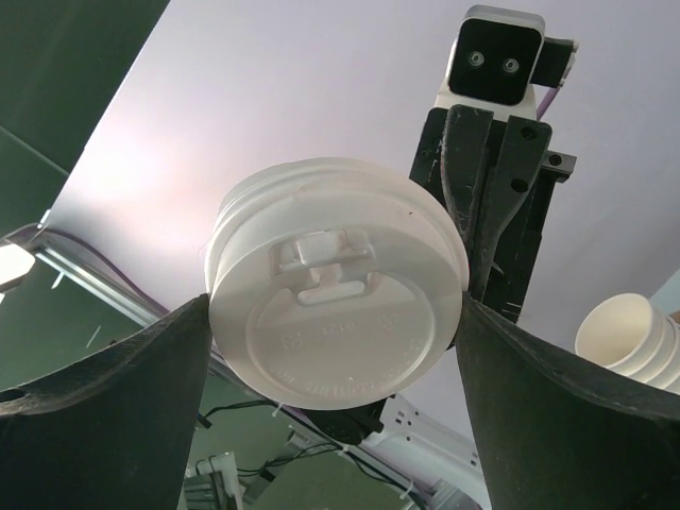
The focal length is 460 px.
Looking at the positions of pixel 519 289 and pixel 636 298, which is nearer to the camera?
pixel 519 289

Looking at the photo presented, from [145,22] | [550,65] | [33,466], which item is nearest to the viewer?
[33,466]

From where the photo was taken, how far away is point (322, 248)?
120mm

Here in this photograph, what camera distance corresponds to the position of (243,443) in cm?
92.4

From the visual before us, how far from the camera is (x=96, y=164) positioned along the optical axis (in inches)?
31.84

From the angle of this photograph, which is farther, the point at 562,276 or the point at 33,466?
the point at 562,276

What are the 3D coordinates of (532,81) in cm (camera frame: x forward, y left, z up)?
(24.4, -10.3, 9.3)

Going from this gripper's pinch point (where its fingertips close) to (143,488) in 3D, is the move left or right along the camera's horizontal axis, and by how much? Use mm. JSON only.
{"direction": "left", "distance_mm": 38}

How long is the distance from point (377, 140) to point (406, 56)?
14.1cm

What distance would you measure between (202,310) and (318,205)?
46mm

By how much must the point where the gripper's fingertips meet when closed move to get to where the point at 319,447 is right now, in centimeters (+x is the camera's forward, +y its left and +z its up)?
(76.0, 3.9, -36.7)

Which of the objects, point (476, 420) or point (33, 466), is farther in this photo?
point (476, 420)

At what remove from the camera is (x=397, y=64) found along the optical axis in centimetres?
75.1

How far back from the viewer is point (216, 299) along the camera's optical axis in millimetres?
128

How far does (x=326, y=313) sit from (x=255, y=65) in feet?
2.37

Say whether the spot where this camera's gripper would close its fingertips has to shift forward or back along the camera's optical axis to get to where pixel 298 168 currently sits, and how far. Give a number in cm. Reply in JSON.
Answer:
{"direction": "back", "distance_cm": 1.9}

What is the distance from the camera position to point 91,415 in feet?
0.24

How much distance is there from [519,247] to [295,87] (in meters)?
0.63

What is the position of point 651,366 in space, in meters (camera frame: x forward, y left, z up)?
(0.422, -0.290, -0.103)

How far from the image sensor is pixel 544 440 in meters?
0.09

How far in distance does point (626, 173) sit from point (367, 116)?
0.46 metres

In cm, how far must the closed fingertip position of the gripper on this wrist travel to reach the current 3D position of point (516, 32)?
17.7

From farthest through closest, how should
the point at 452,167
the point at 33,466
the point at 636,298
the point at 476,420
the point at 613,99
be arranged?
the point at 613,99 → the point at 636,298 → the point at 452,167 → the point at 476,420 → the point at 33,466

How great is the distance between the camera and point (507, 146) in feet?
0.70

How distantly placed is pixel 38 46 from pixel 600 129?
1.26 metres

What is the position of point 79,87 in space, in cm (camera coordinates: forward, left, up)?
(112.5, 64.7, 41.5)

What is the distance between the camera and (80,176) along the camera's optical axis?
32.09 inches
